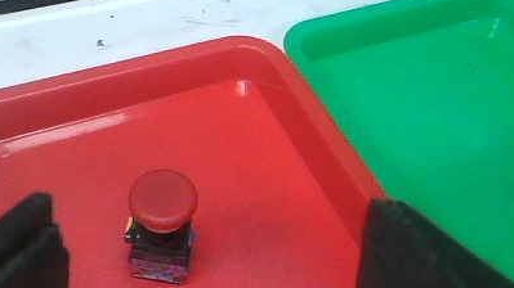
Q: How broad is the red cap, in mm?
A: roughly 37 millimetres
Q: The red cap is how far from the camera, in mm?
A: roughly 349 millimetres
